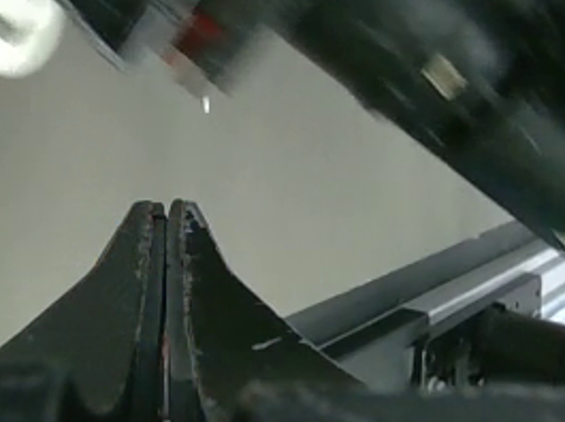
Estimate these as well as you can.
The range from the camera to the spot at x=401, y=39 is 8.1 in.
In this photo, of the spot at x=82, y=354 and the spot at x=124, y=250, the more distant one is the spot at x=124, y=250.
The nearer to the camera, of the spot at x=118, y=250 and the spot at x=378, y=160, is the spot at x=118, y=250.
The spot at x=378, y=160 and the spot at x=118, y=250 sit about 15.7 in from each other.
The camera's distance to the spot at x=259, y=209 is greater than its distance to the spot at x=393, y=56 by 8.3 in.
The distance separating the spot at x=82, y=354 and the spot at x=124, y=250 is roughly 1.4 in.
